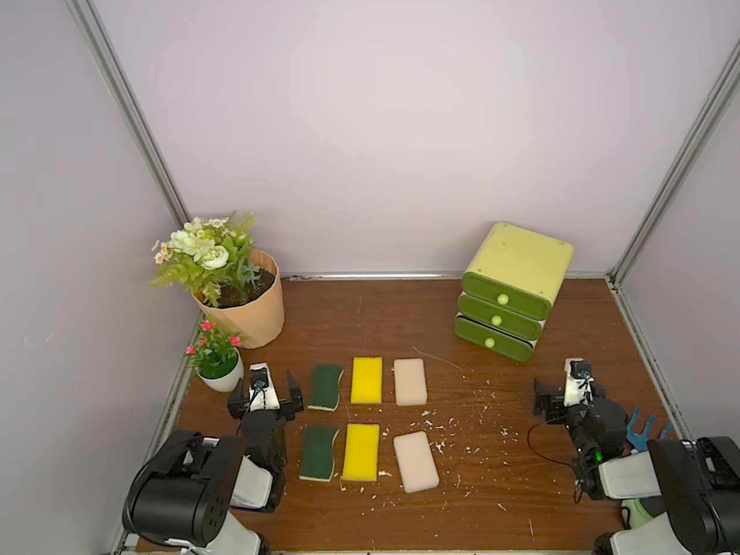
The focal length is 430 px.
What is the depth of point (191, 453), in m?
0.548
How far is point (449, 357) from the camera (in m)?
1.067
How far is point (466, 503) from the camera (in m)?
0.847
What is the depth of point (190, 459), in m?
0.544
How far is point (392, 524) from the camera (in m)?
0.820
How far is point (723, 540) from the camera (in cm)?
43.7
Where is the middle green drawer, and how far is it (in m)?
(486, 314), 0.975 m
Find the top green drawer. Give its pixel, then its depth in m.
(495, 291), 0.927 m
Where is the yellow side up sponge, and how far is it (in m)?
(367, 373), 1.016 m
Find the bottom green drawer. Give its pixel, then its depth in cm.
(494, 341), 103.1 cm
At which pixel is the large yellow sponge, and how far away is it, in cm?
(362, 447), 90.2 cm
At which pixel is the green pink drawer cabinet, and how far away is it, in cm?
(510, 285), 91.5 cm
